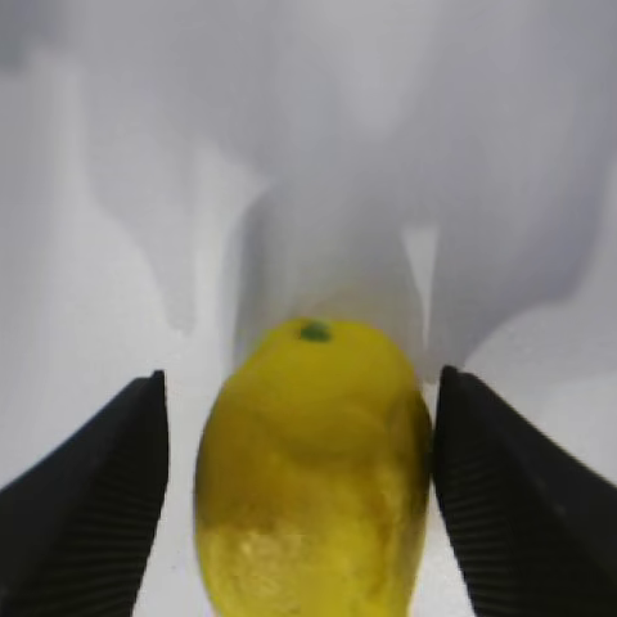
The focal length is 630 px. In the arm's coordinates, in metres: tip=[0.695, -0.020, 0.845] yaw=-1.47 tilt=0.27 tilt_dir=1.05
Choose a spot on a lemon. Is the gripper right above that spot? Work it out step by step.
Lemon: pixel (314, 477)
Going straight down, the gripper lands at: (297, 417)
Error right in the image ≈ 0.006 m
Error up in the image ≈ 0.001 m
Image right, in the arm's axes = (cos(yaw), sin(yaw)) = (cos(-1.47), sin(-1.47)) = (0.101, -0.995)
Image up, in the arm's axes = (-sin(yaw), cos(yaw)) = (0.995, 0.101)
Move = error right × image right + error up × image up = 0.006 × (0.101, -0.995) + 0.001 × (0.995, 0.101) = (0.002, -0.006) m
Goal = tip + move = (0.695, -0.020) + (0.002, -0.006) = (0.697, -0.026) m
Distance to move = √(0.002² + (-0.006)²) = 0.006 m
Lined up (within 0.02 m)? 0.006 < 0.02, so yes
